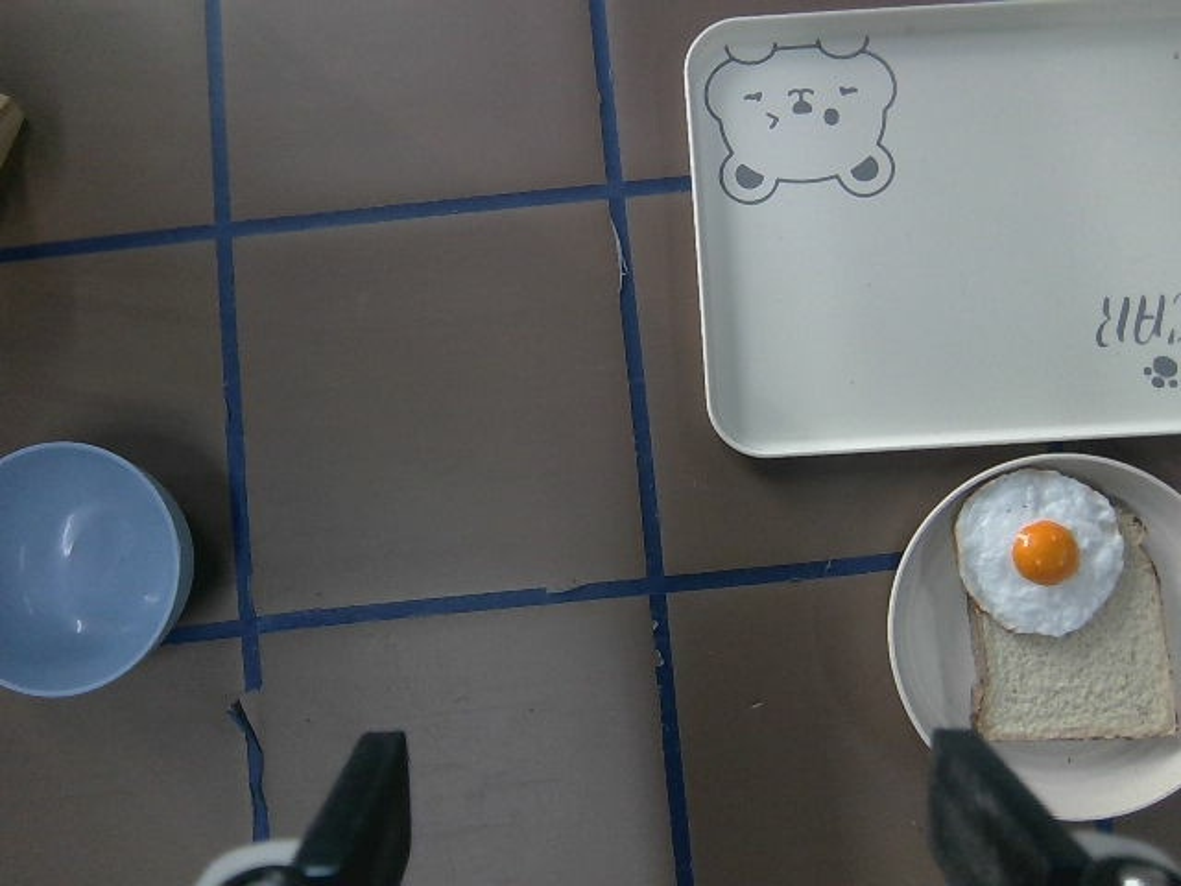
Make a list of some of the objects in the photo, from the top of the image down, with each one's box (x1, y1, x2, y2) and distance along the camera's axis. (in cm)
- white rectangular tray: [685, 0, 1181, 456], 50.9 cm
- blue bowl: [0, 441, 192, 696], 50.1 cm
- white plate: [888, 454, 1181, 821], 48.3 cm
- fried egg: [954, 469, 1124, 637], 45.8 cm
- bread slice: [969, 508, 1177, 740], 46.9 cm

